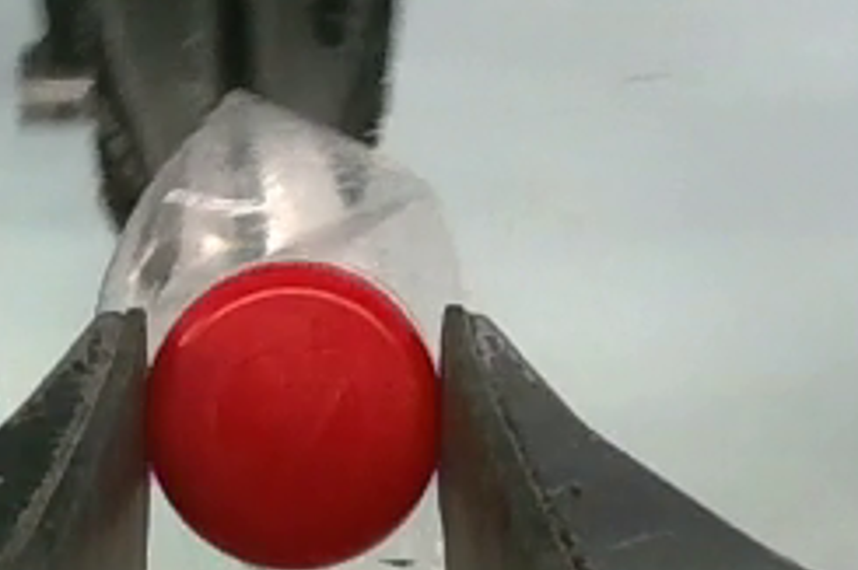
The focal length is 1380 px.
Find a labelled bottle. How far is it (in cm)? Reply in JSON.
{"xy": [299, 459], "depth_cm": 13.9}
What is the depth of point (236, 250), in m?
0.213
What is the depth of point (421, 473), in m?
0.140
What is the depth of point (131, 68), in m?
0.233
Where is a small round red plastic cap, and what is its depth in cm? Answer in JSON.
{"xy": [288, 389], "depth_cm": 13.9}
